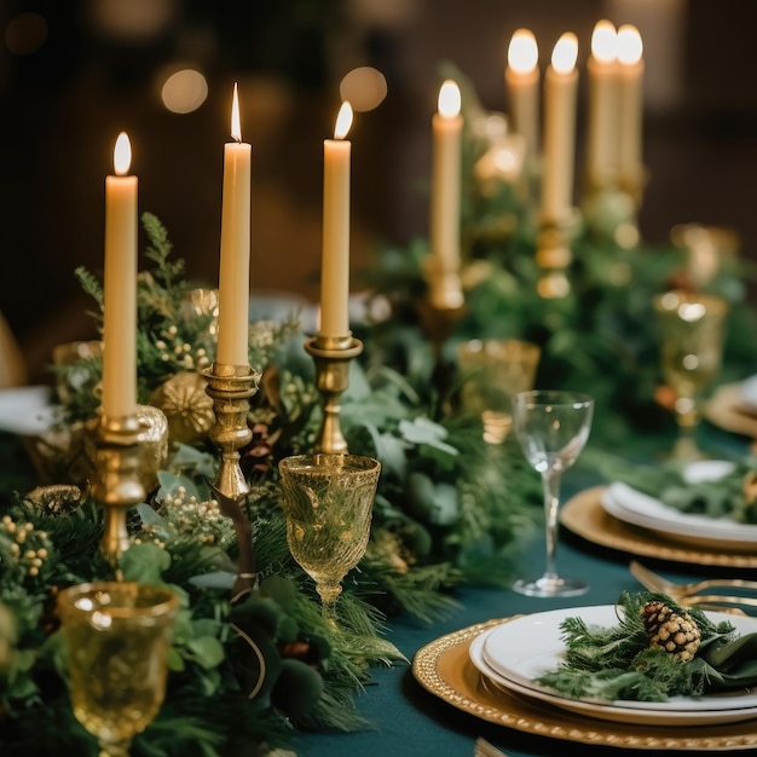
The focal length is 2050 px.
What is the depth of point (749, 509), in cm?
204.4
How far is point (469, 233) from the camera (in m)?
2.81
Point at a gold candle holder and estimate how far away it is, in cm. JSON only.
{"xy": [117, 478], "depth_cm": 147.3}
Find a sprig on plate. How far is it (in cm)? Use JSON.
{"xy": [648, 663], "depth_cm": 153.3}
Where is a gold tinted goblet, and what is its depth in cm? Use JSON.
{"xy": [116, 657], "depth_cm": 134.7}
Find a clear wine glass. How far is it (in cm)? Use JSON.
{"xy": [552, 457], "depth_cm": 191.2}
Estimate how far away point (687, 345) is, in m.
2.50
